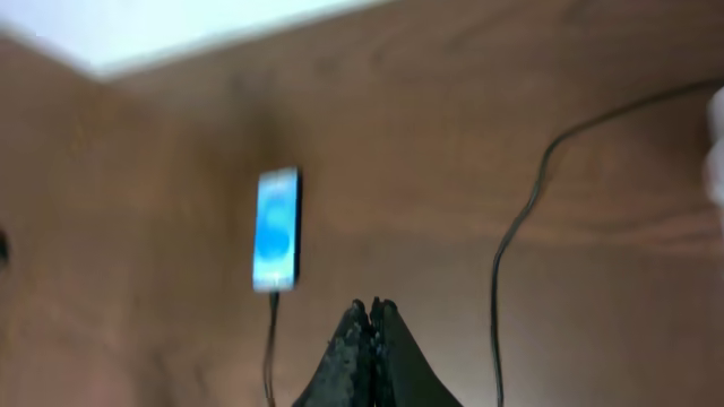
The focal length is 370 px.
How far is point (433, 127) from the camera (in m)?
0.45
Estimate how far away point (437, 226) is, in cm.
41.3
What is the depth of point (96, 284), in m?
0.68
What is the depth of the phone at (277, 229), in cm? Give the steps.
Physical size ≈ 17.3 cm
Edges: (274, 290), (280, 169)
Size in the image = √((280 - 274)² + (290 - 169)²) = 121 px
Depth = focal length · physical size / size in the image = 370 · 17.3 / 121 = 52.9 cm
